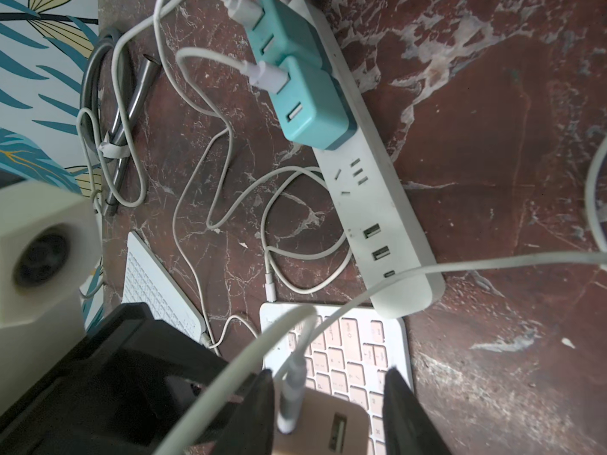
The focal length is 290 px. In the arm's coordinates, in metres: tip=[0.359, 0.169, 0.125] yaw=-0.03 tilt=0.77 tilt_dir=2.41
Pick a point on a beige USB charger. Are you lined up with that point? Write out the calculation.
Beige USB charger: at (322, 442)
Going straight down, the gripper lands at: (420, 313)
Error right in the image: about -0.008 m
Error up in the image: about -0.025 m
Image right, in the arm's axes = (cos(yaw), sin(yaw)) = (cos(-0.03), sin(-0.03)) = (1.000, -0.030)
Image up, in the arm's axes = (-sin(yaw), cos(yaw)) = (0.030, 1.000)
Move = error right * image right + error up * image up = -0.008 * (1.000, -0.030) + (-0.025) * (0.030, 1.000) = (-0.009, -0.025) m
Goal = tip + move = (0.359, 0.169) + (-0.009, -0.025) = (0.350, 0.144) m
Length of the move = sqrt((-0.009)^2 + (-0.025)^2) = 0.027 m
Lined up (within 0.02 m)? 0.027 >= 0.02, so no
